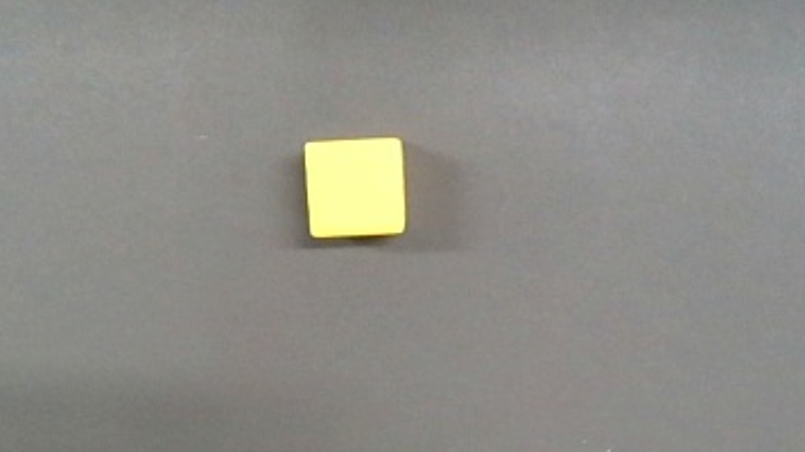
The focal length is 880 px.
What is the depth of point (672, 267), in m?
0.517
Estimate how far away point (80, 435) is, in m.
0.550
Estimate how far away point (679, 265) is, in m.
0.517
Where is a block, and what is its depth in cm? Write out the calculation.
Position in the image: (353, 175)
Edge pixels: (353, 141), (358, 236)
Apparent size = √((358 − 353)² + (236 − 141)²) = 95 px
Actual size ≈ 4.9 cm
Depth = focal length × actual size / apparent size = 880 × 4.9 / 95 = 45.4 cm
